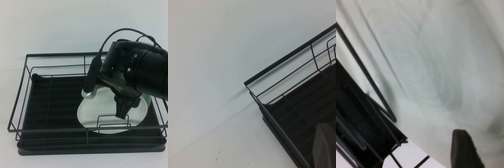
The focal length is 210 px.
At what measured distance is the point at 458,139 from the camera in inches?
3.97

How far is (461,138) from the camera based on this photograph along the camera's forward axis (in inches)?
4.01

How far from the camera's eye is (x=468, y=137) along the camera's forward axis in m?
0.104

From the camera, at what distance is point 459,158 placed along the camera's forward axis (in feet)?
0.279

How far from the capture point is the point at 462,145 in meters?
0.095
